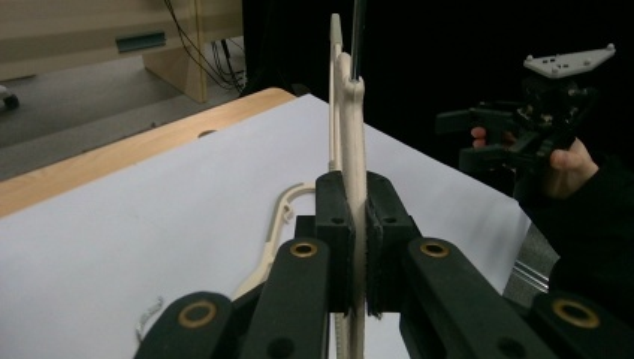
Tell me: the surface at (187, 45) or the surface at (388, 172), which is nearer the camera? Format: JSON
Answer: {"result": "surface at (388, 172)"}
Estimate the depth separation of the surface at (11, 159) relative to the surface at (220, 199). Report lengths in centimetres. Format: JSON
Answer: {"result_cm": 81.2}
What's the camera's distance to the surface at (528, 177)? Report lengths in centimetres. Format: JSON
Answer: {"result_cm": 36.2}
Where along the depth axis is the surface at (237, 68), counting from the camera? Report lengths in centimetres. Format: JSON
Answer: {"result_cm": 205.3}
